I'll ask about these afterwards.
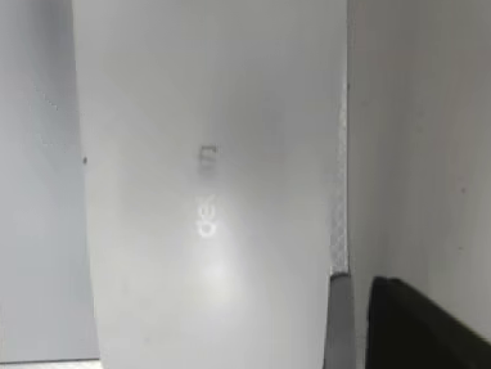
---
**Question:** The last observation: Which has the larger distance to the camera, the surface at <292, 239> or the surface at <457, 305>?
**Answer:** surface at <457, 305>

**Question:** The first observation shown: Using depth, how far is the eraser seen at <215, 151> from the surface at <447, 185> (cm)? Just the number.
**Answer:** 8.2

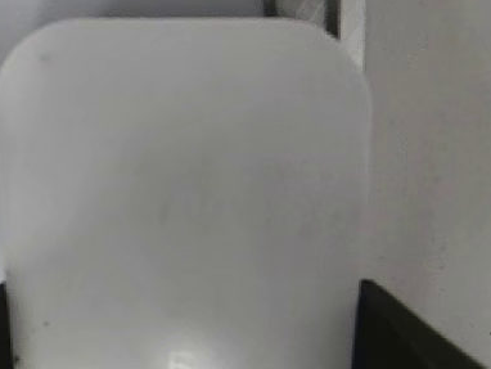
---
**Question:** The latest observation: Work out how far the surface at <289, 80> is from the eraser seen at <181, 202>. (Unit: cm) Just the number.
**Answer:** 2.6

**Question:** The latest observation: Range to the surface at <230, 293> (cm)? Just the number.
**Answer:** 10.8

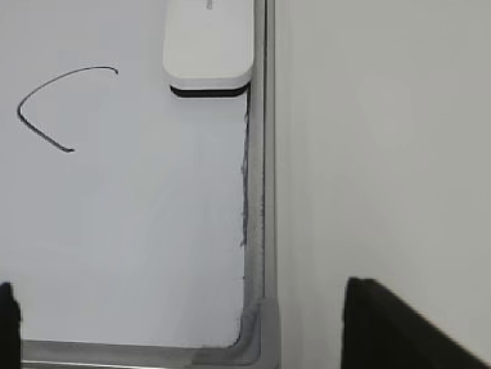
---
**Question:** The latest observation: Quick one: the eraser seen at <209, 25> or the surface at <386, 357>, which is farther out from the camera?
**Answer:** eraser seen at <209, 25>

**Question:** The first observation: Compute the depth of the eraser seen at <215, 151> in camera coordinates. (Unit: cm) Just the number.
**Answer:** 15.5

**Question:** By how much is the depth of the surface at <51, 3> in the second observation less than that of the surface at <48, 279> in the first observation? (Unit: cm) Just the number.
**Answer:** 7.4

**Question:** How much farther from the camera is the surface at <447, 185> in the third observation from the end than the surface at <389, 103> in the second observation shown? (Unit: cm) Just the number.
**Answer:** 5.7

